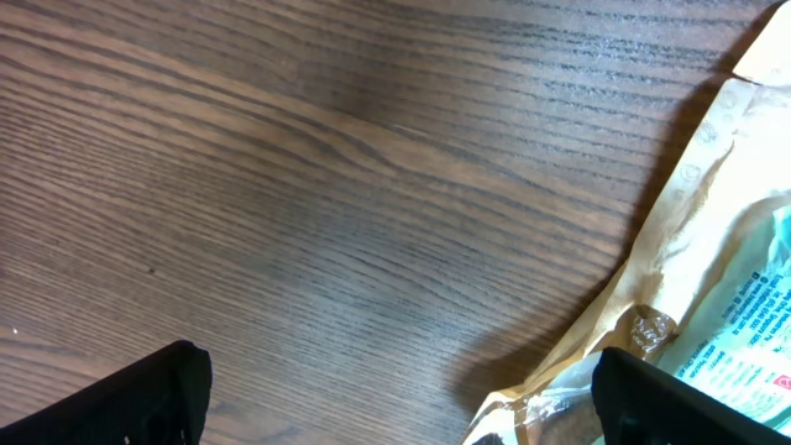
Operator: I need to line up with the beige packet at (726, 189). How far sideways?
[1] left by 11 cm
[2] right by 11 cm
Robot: [2] right by 11 cm
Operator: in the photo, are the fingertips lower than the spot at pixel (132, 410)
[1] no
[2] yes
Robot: [1] no
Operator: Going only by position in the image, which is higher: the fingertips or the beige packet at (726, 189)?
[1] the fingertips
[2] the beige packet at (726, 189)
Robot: [2] the beige packet at (726, 189)
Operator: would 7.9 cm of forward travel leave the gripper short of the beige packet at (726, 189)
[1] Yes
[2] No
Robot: [2] No
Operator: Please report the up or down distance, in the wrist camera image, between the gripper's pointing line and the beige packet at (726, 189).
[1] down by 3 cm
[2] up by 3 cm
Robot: [2] up by 3 cm
